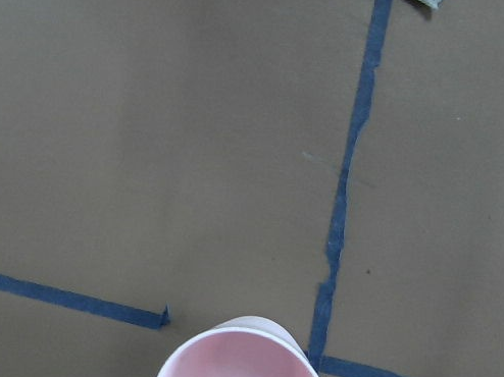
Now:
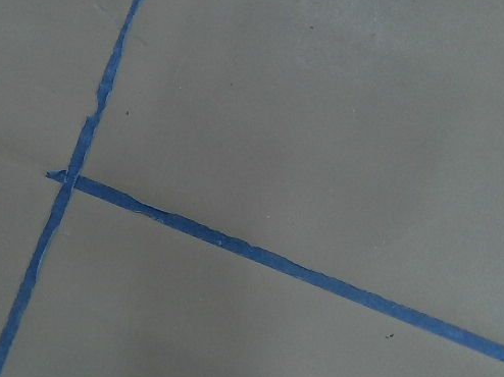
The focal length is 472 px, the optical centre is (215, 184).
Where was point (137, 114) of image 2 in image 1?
[380, 271]
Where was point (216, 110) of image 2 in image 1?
[479, 250]
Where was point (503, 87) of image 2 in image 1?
out of view
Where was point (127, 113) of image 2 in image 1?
[367, 271]
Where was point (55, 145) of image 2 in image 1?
[287, 322]
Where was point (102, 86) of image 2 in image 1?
[331, 243]
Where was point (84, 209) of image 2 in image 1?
out of view
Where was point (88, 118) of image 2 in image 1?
[321, 285]
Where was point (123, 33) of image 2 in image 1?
[344, 178]
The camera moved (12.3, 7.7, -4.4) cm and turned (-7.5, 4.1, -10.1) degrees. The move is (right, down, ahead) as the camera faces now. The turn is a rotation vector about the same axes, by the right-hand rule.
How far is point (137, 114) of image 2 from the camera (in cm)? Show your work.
In image 1: (380, 271)
Lens distortion: small
Corrected for the turn = (380, 271) rotated by (7.5, -4.1, 10.1) degrees = (329, 231)
Shift in x = 329 − 137 = 192 px
Pixels from centre = 329 − 215 = 114 px
Depth = (focal length × move right − pixels from centre × move ahead) ÷ shift = (472 × 12.3 − 114 × (-4.4)) ÷ 192 = (5805.6 − (-501.6)) ÷ 192 = 6307.2 ÷ 192 = 32.9 cm
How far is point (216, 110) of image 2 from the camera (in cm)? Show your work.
In image 1: (479, 250)
Lens distortion: small
Corrected for the turn = (479, 250) rotated by (7.5, -4.1, 10.1) degrees = (423, 227)
Shift in x = 423 − 216 = 207 px
Pixels from centre = 423 − 215 = 208 px
Depth = (focal length × move right − pixels from centre × move ahead) ÷ shift = (472 × 12.3 − 208 × (-4.4)) ÷ 207 = (5805.6 − (-915.2)) ÷ 207 = 6720.8 ÷ 207 = 32.5 cm
